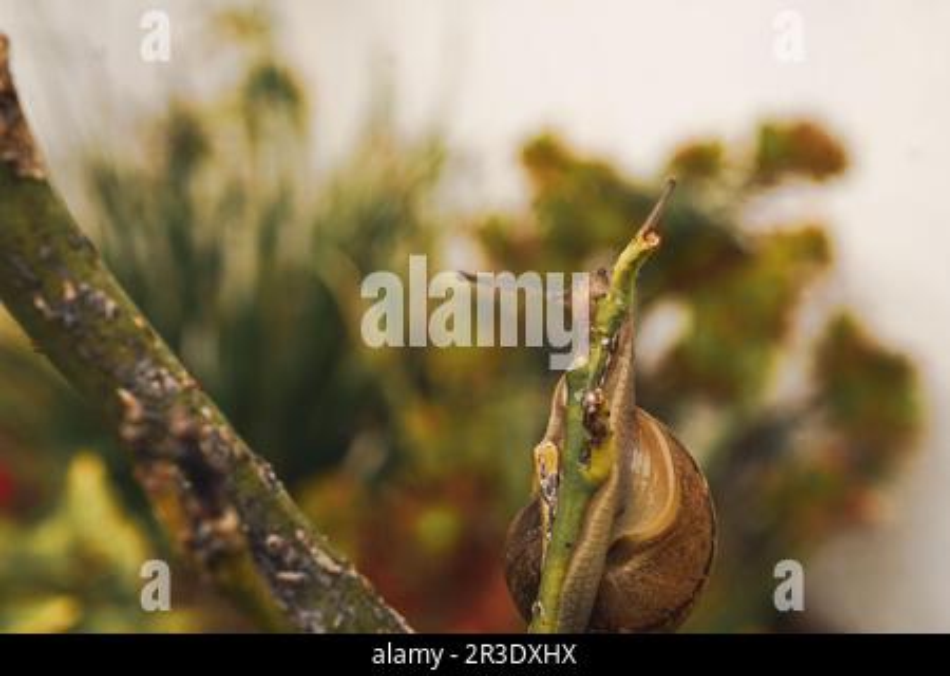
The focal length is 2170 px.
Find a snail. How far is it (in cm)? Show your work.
Pixel: (623, 505)
Edges: (606, 628), (670, 184)
Size in the image = sqrt((670 - 606)^2 + (628 - 184)^2) = 449 px
Actual size ≈ 5.8 cm
Depth = focal length * actual size / size in the image = 2170 * 5.8 / 449 = 28.0 cm
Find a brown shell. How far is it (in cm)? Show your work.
Pixel: (634, 560)
Edges: (518, 609), (714, 514)
Size in the image = sqrt((714 - 518)^2 + (609 - 514)^2) = 218 px
Actual size ≈ 2.9 cm
Depth = focal length * actual size / size in the image = 2170 * 2.9 / 218 = 28.9 cm
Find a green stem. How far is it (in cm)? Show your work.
Pixel: (587, 451)
Edges: (554, 632), (668, 184)
Size in the image = sqrt((668 - 554)^2 + (632 - 184)^2) = 462 px
Actual size ≈ 5.7 cm
Depth = focal length * actual size / size in the image = 2170 * 5.7 / 462 = 26.8 cm
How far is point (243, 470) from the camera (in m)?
0.271
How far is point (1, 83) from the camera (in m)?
0.251
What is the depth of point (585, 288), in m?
0.269
